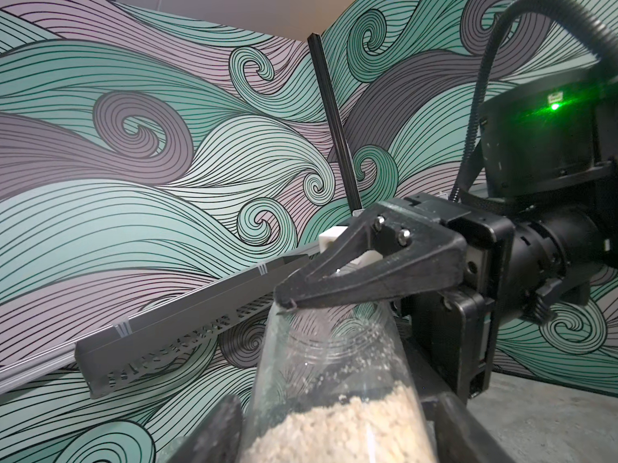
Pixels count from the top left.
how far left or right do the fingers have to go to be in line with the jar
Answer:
right: 0.9 cm
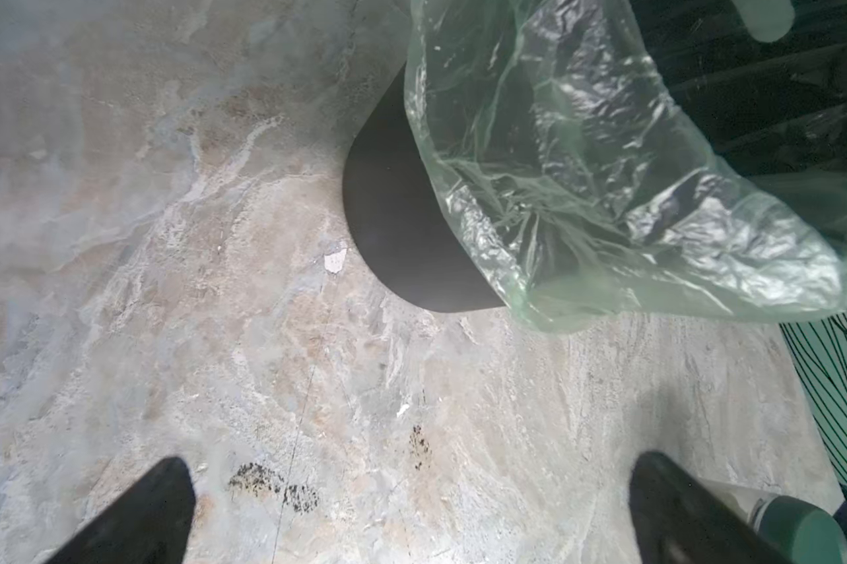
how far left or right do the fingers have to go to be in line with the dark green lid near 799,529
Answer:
right: 28.0 cm
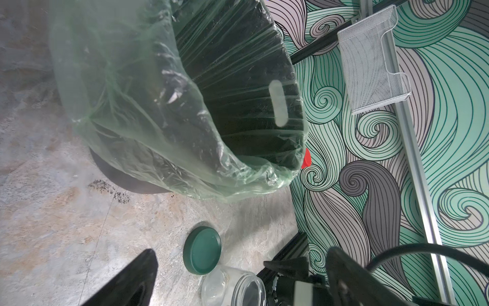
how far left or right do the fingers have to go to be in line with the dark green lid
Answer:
left: 7.7 cm
